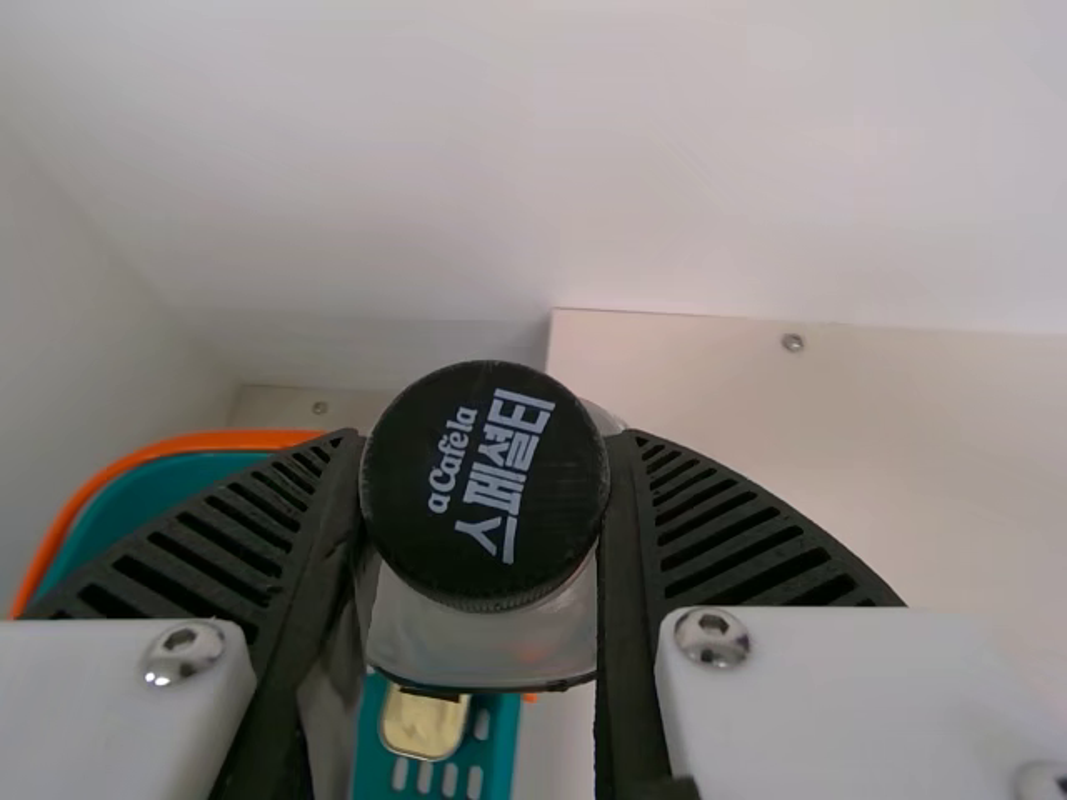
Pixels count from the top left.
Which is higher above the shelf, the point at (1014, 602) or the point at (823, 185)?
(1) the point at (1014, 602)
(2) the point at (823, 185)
(2) the point at (823, 185)
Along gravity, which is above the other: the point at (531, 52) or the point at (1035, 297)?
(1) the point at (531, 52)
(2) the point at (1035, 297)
(1) the point at (531, 52)
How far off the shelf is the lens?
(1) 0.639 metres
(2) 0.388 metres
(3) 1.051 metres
(2) 0.388 metres
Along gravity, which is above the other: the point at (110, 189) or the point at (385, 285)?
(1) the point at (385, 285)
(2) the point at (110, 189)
(2) the point at (110, 189)
